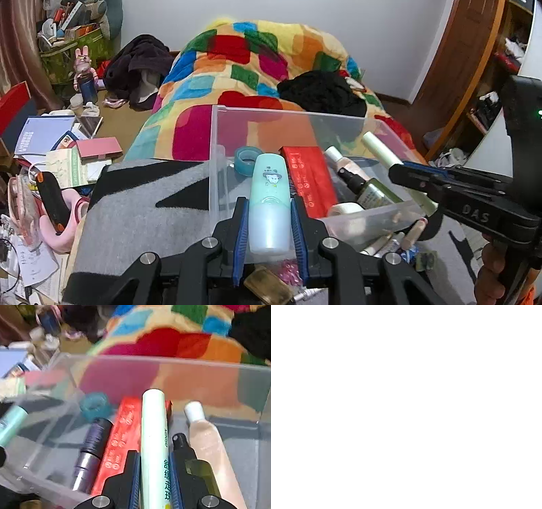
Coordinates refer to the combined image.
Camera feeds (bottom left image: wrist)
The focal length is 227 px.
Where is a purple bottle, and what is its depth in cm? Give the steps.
Location: (90, 449)
Edge pixels: (79, 451), (102, 458)
Size in pixels = √((102 − 79)² + (458 − 451)²) = 24 px
Real size ≈ 2.4 cm
Distance from the camera = focal length × real size ÷ size in pixels = 227 × 2.4 ÷ 24 = 22.7 cm
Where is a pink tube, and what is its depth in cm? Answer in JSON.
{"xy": [210, 452], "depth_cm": 20.9}
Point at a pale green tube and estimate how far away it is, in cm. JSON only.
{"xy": [154, 464], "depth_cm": 11.0}
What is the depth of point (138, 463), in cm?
10.7
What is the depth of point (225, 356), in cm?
41.8
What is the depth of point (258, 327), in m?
0.494
